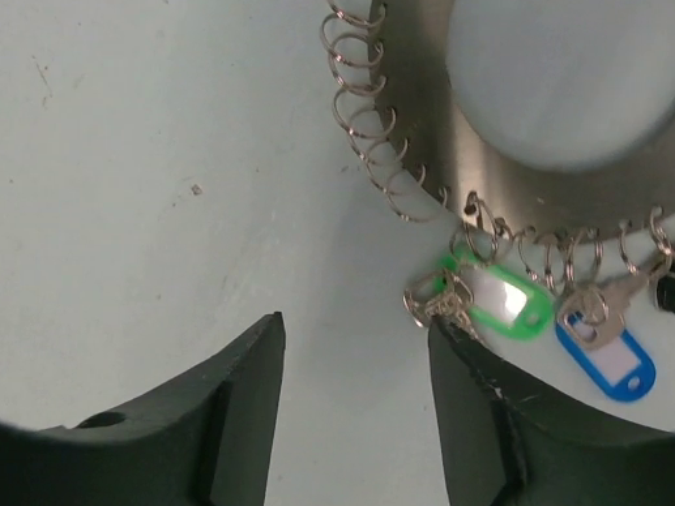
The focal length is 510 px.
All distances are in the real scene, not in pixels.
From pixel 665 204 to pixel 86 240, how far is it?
22.1 cm

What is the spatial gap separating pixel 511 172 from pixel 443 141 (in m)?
0.027

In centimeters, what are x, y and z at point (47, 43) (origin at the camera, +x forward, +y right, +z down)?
(19.5, -10.8, -7.8)

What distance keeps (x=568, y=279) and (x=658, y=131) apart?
0.203ft

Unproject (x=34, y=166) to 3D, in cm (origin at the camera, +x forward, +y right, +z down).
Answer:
(20.5, -11.9, -3.4)

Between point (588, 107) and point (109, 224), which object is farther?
point (109, 224)

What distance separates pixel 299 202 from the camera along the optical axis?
0.197 meters

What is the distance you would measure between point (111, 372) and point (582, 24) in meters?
0.228

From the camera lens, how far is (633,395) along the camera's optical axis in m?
0.194

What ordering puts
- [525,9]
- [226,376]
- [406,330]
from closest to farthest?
[226,376] < [525,9] < [406,330]

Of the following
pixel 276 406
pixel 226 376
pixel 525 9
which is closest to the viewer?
pixel 226 376

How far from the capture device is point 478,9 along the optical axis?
0.178 meters

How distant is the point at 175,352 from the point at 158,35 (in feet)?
0.404

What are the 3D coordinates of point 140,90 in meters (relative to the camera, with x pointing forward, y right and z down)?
(0.195, -0.074, -0.061)

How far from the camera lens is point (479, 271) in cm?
19.4

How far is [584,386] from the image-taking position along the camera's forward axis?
0.654ft

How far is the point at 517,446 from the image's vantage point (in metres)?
0.066

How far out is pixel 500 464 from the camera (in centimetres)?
7.3

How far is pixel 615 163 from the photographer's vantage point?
0.179m

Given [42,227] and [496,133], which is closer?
[496,133]

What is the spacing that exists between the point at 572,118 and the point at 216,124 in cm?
13.1

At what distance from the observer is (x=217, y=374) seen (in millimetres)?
98
